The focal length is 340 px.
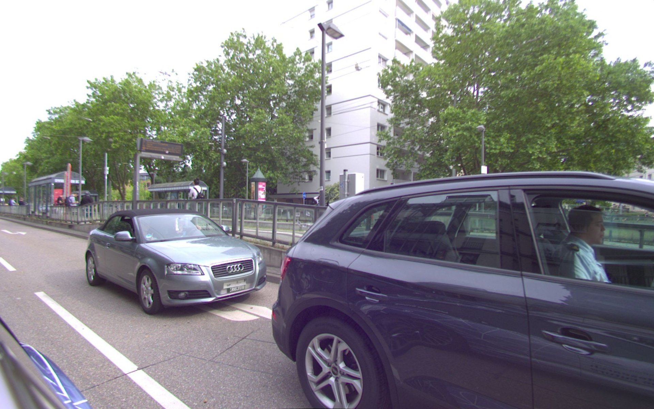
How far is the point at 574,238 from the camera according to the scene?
263 cm

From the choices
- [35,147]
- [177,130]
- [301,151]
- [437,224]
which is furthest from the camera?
[35,147]

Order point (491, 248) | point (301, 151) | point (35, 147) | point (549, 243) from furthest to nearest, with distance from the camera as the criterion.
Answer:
point (35, 147), point (301, 151), point (491, 248), point (549, 243)

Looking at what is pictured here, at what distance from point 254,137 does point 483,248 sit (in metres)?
35.9

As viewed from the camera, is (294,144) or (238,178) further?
(238,178)

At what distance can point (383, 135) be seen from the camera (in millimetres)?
35225

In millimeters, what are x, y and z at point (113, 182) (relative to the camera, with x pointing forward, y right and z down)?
(68190, -41888, -4158)

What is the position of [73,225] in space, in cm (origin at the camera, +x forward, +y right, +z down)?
(1788, -1308, 114)

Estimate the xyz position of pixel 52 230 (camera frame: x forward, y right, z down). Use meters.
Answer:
(18.38, -14.55, 1.42)

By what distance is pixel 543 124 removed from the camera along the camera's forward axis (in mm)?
25698

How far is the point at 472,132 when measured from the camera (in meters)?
27.5

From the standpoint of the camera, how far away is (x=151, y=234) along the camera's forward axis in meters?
6.14

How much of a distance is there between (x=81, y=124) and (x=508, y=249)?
54281mm

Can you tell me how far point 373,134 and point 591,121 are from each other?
818 inches

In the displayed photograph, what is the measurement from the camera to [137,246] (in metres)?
4.92

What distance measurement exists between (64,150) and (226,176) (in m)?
28.0

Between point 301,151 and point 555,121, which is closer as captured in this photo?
point 555,121

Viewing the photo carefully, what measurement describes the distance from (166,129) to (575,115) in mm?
44008

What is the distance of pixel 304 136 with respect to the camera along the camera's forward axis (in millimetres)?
38598

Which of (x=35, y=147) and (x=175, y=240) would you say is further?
(x=35, y=147)

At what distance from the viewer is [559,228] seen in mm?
2550

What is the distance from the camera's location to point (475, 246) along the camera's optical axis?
321 cm

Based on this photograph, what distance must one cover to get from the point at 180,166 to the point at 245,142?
7.77 m
